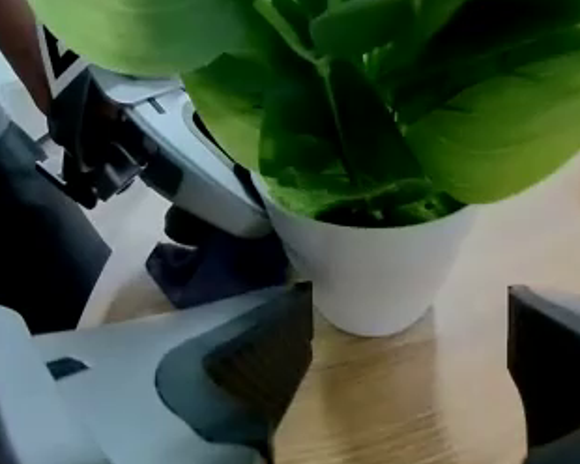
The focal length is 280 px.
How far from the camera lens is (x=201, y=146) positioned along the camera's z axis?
0.520 feet

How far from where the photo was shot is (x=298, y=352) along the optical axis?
0.340 ft

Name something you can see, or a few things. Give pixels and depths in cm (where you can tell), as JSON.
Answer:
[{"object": "cloth", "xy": [217, 270]}, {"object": "pot", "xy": [367, 266], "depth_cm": 12.5}]

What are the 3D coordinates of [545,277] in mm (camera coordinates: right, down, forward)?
(196, 52, 172)

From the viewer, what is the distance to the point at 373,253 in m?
0.12

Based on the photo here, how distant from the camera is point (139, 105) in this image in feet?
0.48

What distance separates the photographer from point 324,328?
0.20m

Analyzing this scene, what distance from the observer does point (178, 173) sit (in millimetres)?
148

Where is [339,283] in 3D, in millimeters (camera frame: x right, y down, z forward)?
(23, 26, 144)

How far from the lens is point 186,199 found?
158 millimetres

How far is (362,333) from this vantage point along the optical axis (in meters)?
0.18

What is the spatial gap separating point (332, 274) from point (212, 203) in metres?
0.07

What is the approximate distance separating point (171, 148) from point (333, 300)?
115mm
